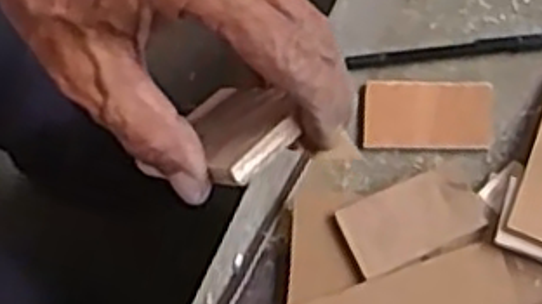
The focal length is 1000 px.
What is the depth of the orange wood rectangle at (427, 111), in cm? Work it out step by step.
Edges: (362, 115), (493, 116)
Real size ≈ 7.5 cm
Size in the image = √((493 - 362)² + (116 - 115)²) = 131 px
Distance = focal length × real size / size in the image = 1000 × 7.5 / 131 = 57.3 cm
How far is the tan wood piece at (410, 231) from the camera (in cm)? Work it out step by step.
Edges: (348, 248), (477, 194)
Real size ≈ 7.4 cm
Size in the image = √((477 - 348)² + (248 - 194)²) = 140 px
Distance = focal length × real size / size in the image = 1000 × 7.4 / 140 = 52.9 cm
